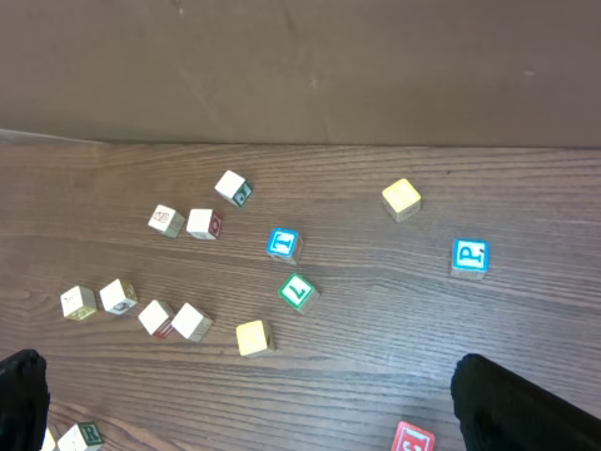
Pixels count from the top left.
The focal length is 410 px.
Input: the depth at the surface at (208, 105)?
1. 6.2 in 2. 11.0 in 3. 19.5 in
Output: 3
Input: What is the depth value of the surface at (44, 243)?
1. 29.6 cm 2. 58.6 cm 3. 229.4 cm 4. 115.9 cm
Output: 2
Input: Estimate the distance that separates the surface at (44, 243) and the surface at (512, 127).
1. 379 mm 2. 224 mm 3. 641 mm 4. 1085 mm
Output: 3
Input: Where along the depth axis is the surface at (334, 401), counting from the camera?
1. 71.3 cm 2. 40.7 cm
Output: 2
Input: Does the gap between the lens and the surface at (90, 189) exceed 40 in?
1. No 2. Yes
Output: 1
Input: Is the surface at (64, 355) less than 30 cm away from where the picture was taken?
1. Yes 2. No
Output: 2
